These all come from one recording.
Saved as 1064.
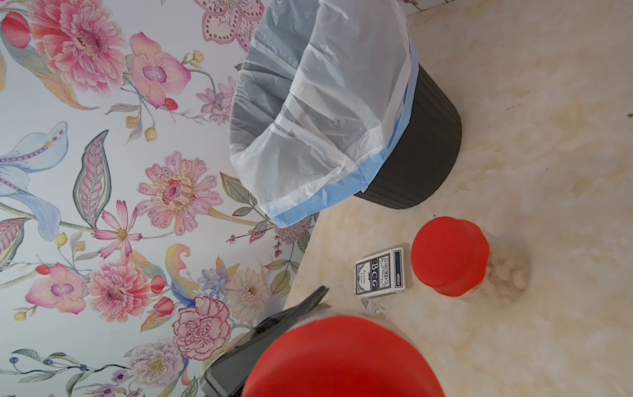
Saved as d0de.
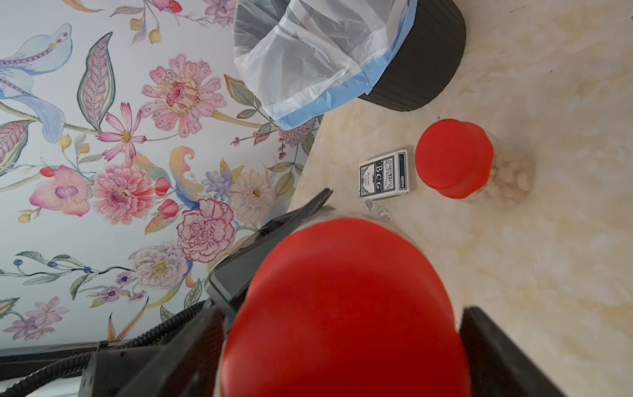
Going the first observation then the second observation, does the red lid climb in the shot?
yes

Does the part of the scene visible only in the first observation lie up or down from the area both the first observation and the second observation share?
up

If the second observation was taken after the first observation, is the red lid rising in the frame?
yes

